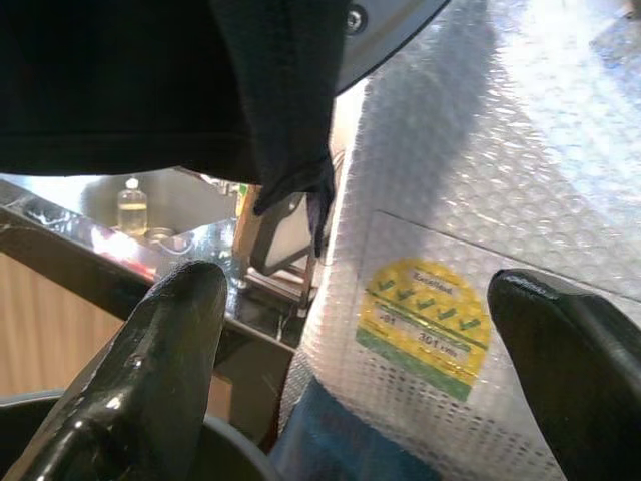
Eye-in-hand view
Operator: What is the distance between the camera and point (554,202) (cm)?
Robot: I'd say 18.8cm.
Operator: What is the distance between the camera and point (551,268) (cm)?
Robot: I'd say 19.8cm.
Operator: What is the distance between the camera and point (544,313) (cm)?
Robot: I'd say 7.9cm.
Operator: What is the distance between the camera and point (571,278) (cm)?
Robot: I'd say 19.2cm.
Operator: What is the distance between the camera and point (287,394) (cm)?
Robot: I'd say 44.9cm.
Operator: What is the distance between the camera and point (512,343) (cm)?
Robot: I'd say 9.2cm.
